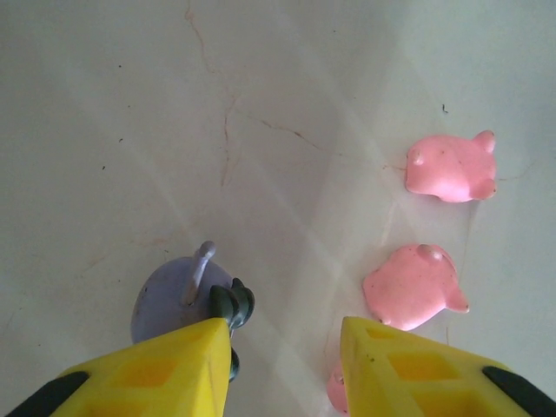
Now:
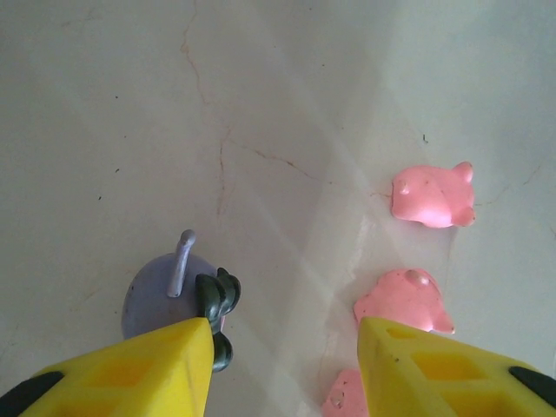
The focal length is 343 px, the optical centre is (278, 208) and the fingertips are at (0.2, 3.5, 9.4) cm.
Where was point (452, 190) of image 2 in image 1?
[471, 161]
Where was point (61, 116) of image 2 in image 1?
[64, 88]
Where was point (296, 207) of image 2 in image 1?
[304, 179]
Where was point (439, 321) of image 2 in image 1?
[452, 298]
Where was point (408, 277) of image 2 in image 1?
[420, 252]
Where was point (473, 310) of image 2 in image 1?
[493, 290]
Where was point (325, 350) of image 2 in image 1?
[331, 325]
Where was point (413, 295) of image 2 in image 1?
[424, 271]
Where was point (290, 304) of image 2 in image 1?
[296, 278]
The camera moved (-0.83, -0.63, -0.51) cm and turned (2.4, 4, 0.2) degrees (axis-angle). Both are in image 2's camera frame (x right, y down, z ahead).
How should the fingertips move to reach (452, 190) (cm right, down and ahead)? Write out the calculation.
Same point in image 1: (471, 161)
Lens distortion: small
Without the rotation = (471, 161) rotated by (-2.4, -4, -0.2) degrees = (440, 176)
Shift in y = 176 − 190 = -14 px
Pixels from centre = 176 − 208 = -32 px
Depth = (focal length × move down − pixels from centre × move ahead) ÷ shift = (343 × (-0.63) − (-32) × (-0.51)) ÷ (-14) = (-216.09 − 16.32) ÷ (-14) = -232.41 ÷ (-14) = 16.6 cm
Right of the camera = (x − centre x) × depth ÷ focal length = (452 − 278) × 16.6 ÷ 343 = 8.4 cm
Down from the camera = (y − centre y) × depth ÷ focal length = (190 − 208) × 16.6 ÷ 343 = -0.9 cm
Offset = (right, down, depth) − fingertips = (8.4, -0.9, 16.6) − (0.2, 3.5, 9.4) = (8.2, -4.4, 7.2) cm
Is that point where the fingertips would close? no
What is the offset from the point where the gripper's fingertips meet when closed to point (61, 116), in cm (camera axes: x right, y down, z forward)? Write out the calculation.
Same point in image 1: (64, 88)
Lens distortion: small
Without the rotation = (64, 88) rotated by (-2.4, -4, -0.2) degrees = (32, 99)
Shift in x = 32 − 61 = -29 px
Pixels from centre = 32 − 278 = -246 px
Depth = (focal length × move right − pixels from centre × move ahead) ÷ shift = (343 × (-0.83) − (-246) × (-0.51)) ÷ (-29) = (-284.69 − 125.46) ÷ (-29) = -410.15 ÷ (-29) = 14.1 cm
Right of the camera ≈ -9.1 cm
Down from the camera ≈ -3.8 cm
Offset = (right, down, depth) − fingertips = (-9.1, -3.8, 14.1) − (0.2, 3.5, 9.4) = (-9.3, -7.3, 4.7) cm
Is that point where the fingertips would close? no
